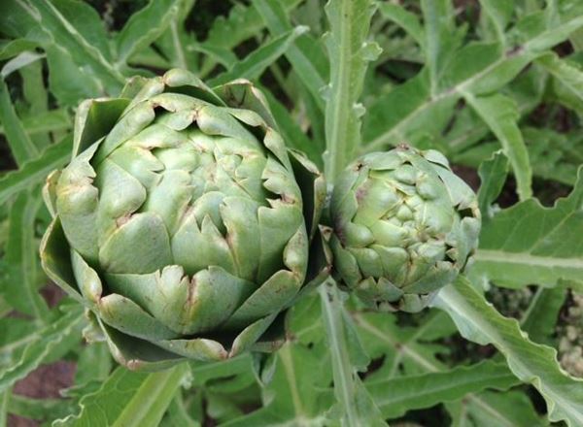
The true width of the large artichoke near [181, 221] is 11.0 cm.
